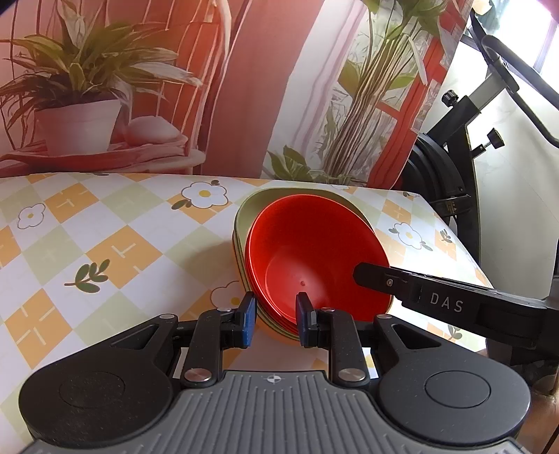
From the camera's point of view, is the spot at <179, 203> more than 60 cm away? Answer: nope
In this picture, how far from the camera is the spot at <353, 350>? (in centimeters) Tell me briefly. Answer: Close to 7.1 cm.
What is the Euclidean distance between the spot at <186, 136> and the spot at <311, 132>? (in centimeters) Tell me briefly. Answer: About 23.4 cm.
